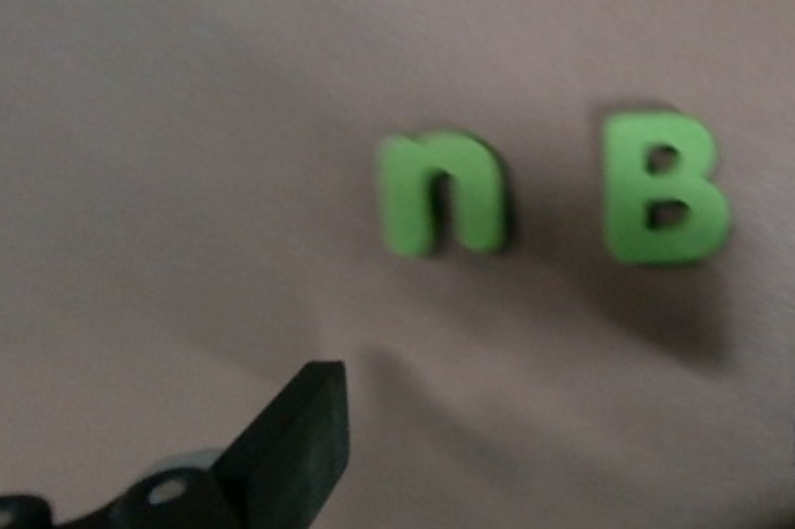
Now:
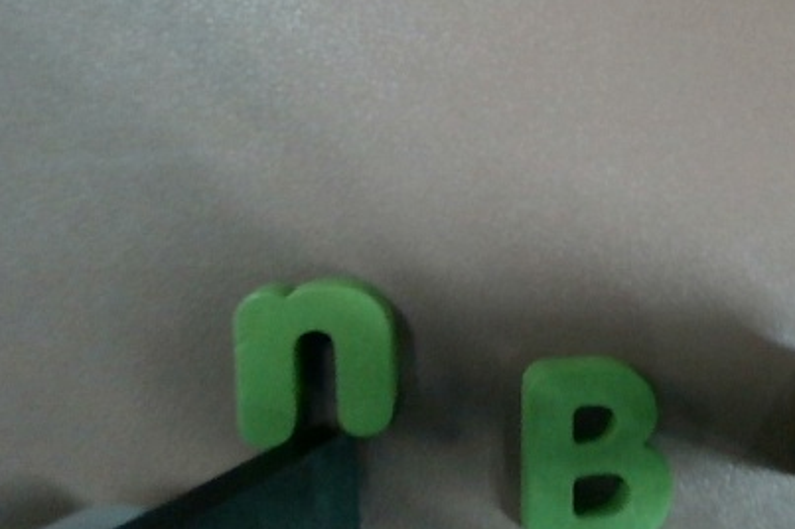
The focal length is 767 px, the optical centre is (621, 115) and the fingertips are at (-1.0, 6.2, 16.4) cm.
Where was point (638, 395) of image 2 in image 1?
[699, 139]
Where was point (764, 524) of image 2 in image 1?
out of view
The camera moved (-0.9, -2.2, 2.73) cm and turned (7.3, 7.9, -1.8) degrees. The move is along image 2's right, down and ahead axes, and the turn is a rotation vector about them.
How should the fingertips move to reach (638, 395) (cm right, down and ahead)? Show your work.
In image 1: (699, 139)
Lens distortion: small
Corrected for the turn = (699, 139) rotated by (-7.3, -7.9, 1.8) degrees = (591, 238)
Shift in y = 238 - 395 = -157 px
Pixels from centre = 238 - 115 = 123 px
Depth = (focal length * move down - pixels from centre * move ahead) / shift = (767 * (-2.2) - 123 * 2.73) / (-157) = (-1687.4 - 335.79) / (-157) = -2023.19 / (-157) = 12.9 cm
Right of the camera = (x - centre x) * depth / focal length = (638 - 621) * 12.9 / 767 = 0.3 cm
Down from the camera = (y - centre y) * depth / focal length = (395 - 115) * 12.9 / 767 = 4.7 cm
Offset = (right, down, depth) - fingertips = (0.3, 4.7, 12.9) - (-1.0, 6.2, 16.4) = (1.3, -1.5, -3.5) cm
Would closing now pinch that exact spot? maybe
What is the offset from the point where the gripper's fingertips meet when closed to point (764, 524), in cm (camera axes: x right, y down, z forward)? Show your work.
In image 1: out of view, so can't triangulate
Estimated depth ≈ 14.6 cm
Right of the camera = (x - centre x) * depth / focal length = (764 - 621) * 14.6 / 767 = 2.7 cm
Down from the camera = (y - centre y) * depth / focal length = (524 - 115) * 14.6 / 767 = 7.8 cm
Offset = (right, down, depth) - fingertips = (2.7, 7.8, 14.6) - (-1.0, 6.2, 16.4) = (3.7, 1.6, -1.8) cm
Would closing now pinch that exact spot? maybe
